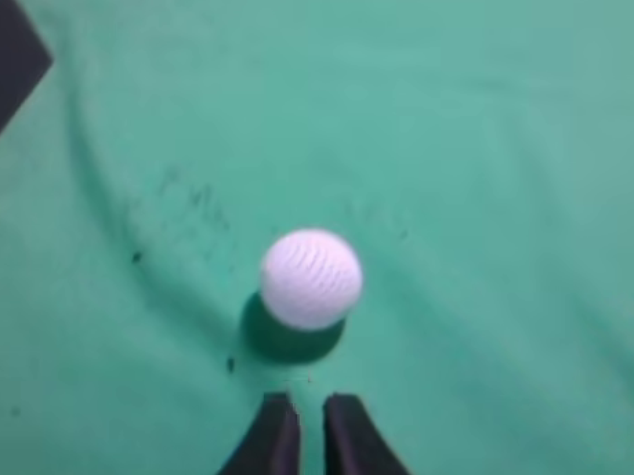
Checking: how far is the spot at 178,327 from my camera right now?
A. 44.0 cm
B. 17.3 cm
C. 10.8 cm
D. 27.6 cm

D

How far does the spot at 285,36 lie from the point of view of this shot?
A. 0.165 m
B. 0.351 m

B

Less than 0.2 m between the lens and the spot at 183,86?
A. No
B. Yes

A

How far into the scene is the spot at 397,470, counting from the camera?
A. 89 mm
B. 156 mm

A

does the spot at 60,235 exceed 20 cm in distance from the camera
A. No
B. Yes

B

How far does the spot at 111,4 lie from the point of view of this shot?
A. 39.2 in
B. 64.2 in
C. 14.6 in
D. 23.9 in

C

